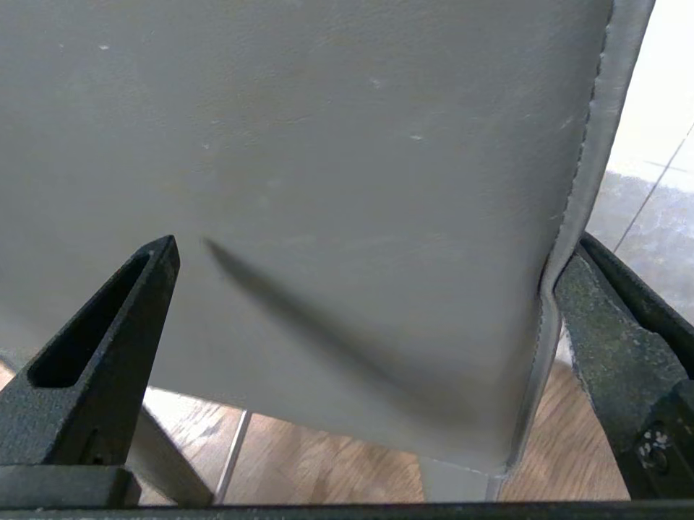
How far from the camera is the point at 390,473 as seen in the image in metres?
0.73

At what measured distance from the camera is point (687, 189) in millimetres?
953

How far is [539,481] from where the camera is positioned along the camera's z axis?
0.68m

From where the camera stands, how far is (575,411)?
0.72 m

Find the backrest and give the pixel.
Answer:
(360, 145)

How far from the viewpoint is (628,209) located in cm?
94.8

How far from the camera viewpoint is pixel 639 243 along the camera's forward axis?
89.5 centimetres
